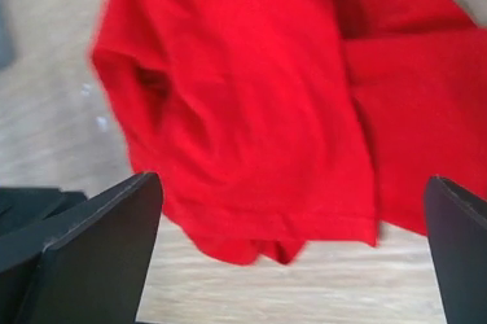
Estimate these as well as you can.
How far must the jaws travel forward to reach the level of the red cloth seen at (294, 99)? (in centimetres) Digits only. 14.0
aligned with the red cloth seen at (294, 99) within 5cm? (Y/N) N
